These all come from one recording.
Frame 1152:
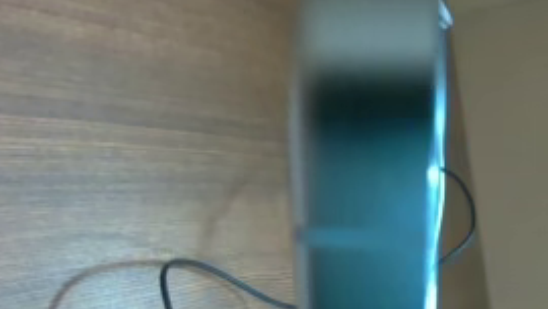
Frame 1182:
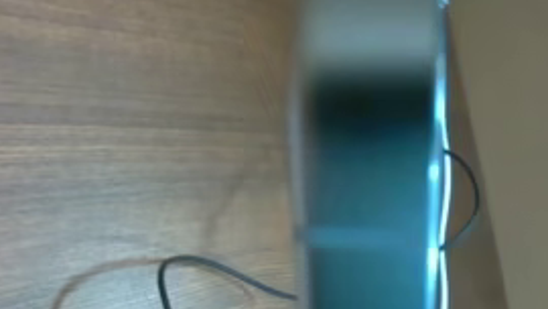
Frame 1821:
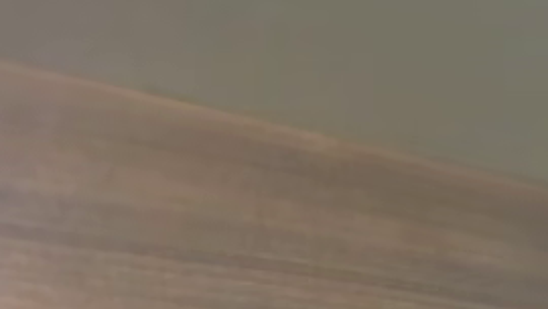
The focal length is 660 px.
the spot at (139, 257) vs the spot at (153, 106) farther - The spot at (153, 106)
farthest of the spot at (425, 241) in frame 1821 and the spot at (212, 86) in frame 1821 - The spot at (212, 86) in frame 1821
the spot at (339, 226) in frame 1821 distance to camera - 49 cm
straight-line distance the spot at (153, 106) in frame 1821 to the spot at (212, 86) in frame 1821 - 6 cm
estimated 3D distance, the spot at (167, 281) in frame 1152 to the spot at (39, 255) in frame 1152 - 10 cm
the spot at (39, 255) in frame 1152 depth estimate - 40 cm
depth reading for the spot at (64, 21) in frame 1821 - 60 cm
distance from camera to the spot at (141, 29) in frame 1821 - 60 cm
